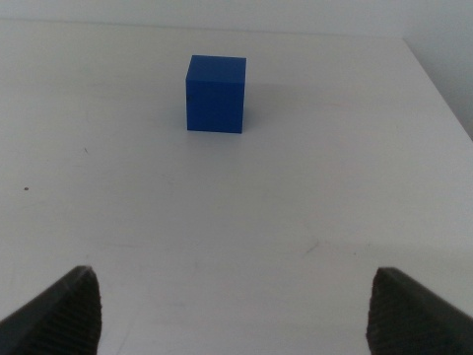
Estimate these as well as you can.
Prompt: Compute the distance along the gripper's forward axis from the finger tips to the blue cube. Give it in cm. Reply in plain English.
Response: Around 28.6 cm forward.

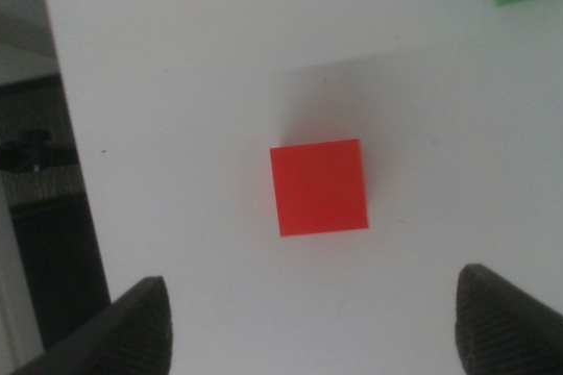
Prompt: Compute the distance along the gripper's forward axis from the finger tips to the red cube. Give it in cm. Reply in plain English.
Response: Around 13.6 cm forward.

